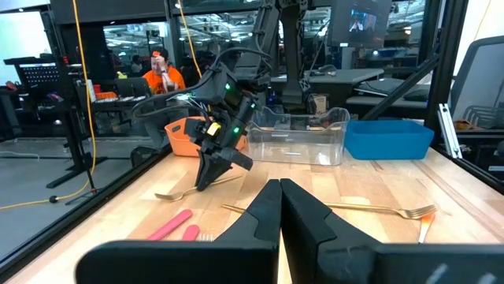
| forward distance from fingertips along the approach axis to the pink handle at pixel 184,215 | 25.4 cm |
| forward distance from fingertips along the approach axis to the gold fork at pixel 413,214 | 24.0 cm |
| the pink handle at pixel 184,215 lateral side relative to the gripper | Left |
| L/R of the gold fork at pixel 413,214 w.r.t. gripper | Right |
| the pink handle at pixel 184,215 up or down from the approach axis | Down |
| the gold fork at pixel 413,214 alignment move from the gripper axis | 23.9 cm right and 18.2 cm down |
